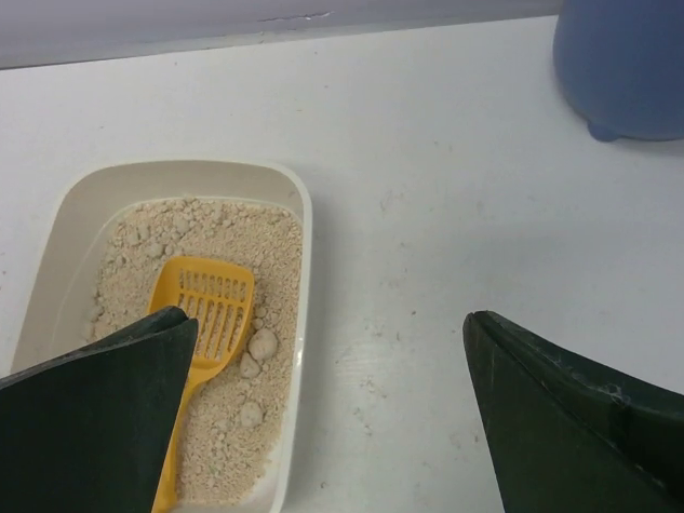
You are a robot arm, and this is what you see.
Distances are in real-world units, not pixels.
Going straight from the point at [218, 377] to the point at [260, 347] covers 5.2 cm.
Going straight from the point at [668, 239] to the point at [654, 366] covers 13.1 cm.
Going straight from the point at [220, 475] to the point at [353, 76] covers 47.0 cm.
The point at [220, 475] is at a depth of 44.5 cm.
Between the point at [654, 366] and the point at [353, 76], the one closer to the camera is the point at [654, 366].
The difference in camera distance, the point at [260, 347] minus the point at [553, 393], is 37.4 cm.
